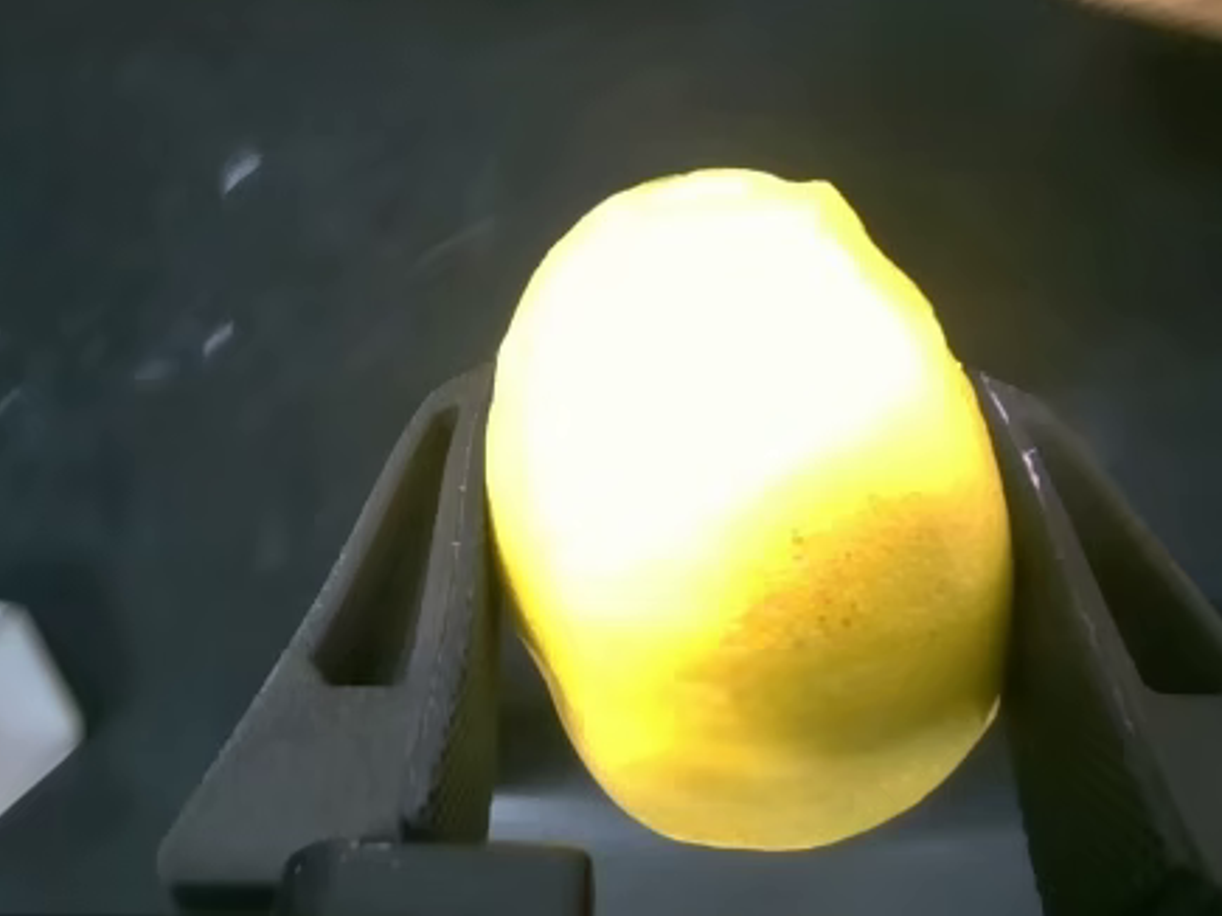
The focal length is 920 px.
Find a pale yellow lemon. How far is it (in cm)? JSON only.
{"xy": [745, 495], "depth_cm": 9.5}
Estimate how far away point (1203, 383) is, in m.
0.196
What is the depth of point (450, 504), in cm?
11.0
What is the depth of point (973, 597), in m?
0.104
